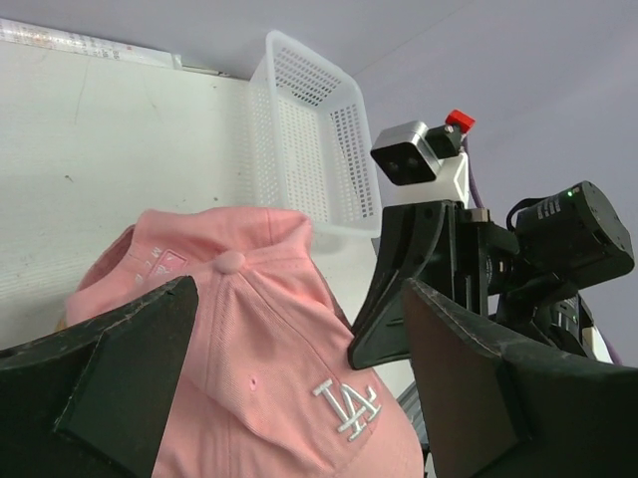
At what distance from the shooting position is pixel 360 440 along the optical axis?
0.769 ft

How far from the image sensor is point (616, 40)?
627mm

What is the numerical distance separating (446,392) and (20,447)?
91 mm

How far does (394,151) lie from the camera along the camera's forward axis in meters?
0.28

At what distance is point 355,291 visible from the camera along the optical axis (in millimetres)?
824

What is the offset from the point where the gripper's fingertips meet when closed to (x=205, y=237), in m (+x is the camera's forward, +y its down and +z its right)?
(0.083, -0.020, -0.057)

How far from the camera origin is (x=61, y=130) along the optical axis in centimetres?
47.5

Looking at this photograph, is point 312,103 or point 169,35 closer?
point 169,35

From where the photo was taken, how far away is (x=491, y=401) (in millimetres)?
74

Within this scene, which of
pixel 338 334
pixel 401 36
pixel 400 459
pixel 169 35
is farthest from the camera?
pixel 401 36

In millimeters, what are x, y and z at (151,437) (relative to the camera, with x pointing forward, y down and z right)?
(110, 55, -45)

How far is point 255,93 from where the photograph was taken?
693mm

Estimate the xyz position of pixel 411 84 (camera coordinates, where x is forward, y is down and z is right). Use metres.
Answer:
(0.847, -0.345, 0.217)

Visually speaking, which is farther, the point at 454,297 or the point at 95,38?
the point at 95,38

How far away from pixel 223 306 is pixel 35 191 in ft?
1.20

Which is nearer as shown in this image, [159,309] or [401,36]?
[159,309]

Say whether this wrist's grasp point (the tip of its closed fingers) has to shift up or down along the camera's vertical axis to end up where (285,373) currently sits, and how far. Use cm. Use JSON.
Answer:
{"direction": "down", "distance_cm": 5.7}

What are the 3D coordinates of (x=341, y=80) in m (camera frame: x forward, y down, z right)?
(0.809, -0.338, 0.062)

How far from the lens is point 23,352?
7.7cm

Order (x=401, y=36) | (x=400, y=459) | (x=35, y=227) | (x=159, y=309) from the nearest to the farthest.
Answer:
(x=159, y=309) < (x=400, y=459) < (x=35, y=227) < (x=401, y=36)

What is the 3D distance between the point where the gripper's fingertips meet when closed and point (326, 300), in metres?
0.08

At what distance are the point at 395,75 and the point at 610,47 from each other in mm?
385

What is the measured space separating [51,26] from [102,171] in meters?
0.20

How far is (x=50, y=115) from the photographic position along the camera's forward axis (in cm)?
47.0

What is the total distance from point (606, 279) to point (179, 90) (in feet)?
1.99

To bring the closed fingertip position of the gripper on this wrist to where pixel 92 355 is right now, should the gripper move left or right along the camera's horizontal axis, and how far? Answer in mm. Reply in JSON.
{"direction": "left", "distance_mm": 40}

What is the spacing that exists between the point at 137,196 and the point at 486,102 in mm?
661
